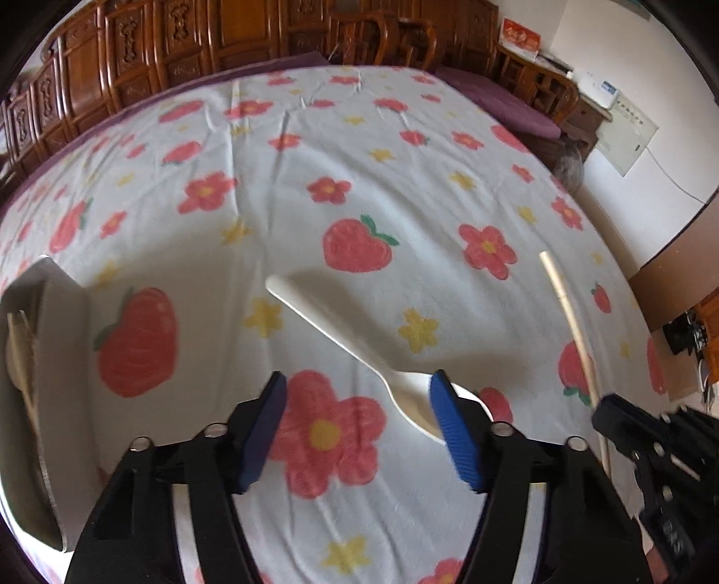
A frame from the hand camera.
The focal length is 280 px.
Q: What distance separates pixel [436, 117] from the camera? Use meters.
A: around 0.306m
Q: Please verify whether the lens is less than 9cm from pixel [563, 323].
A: no
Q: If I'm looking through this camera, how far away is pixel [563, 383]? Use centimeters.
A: around 15.8cm
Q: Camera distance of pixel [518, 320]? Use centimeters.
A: around 17.7cm
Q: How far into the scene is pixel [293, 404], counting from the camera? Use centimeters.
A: around 13.9cm
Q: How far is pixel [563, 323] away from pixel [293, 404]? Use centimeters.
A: around 21.0cm
